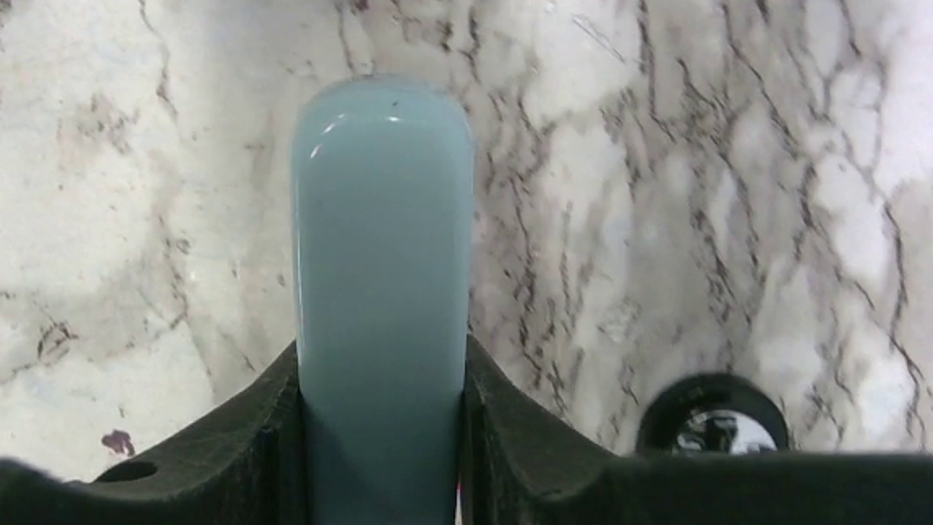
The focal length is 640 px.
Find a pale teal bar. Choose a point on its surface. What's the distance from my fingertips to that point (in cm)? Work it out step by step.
Where the fingertips would meet: at (394, 350), depth ≈ 14.9 cm
Pale teal bar: at (384, 141), depth ≈ 8.9 cm
Ahead = object depth − fingertip depth = 8.9 − 14.9 = -6.0 cm
Right of the fingertips ≈ 0.1 cm
Down from the fingertips ≈ -3.7 cm
Total distance = √(ahead² + right² + down²) = √((-6.0)² + 0.1² + (-3.7)²) = 7.0 cm
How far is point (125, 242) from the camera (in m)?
0.167
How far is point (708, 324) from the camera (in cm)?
16.3
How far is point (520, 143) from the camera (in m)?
0.158
